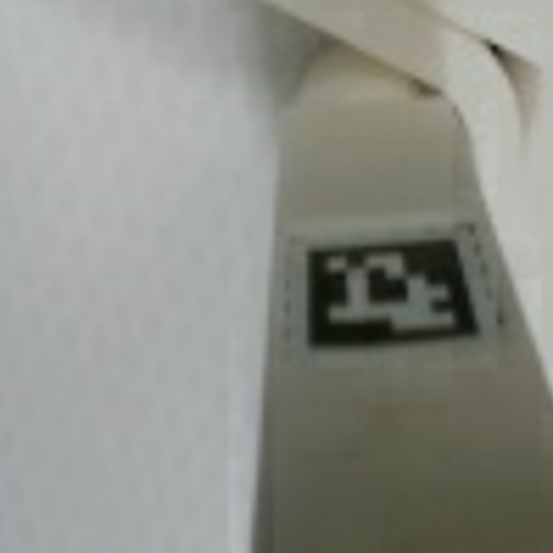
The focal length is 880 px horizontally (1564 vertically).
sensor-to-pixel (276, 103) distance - 19 cm
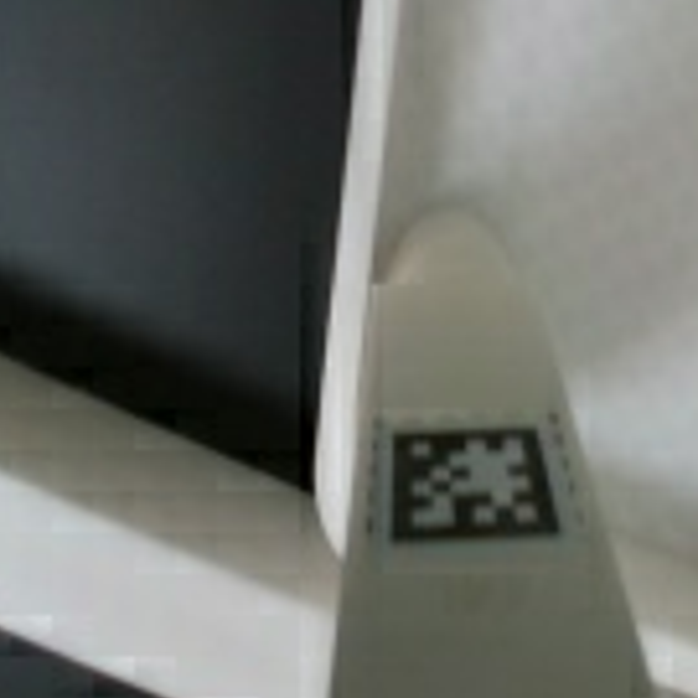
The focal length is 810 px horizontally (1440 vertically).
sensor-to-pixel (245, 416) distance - 19 cm
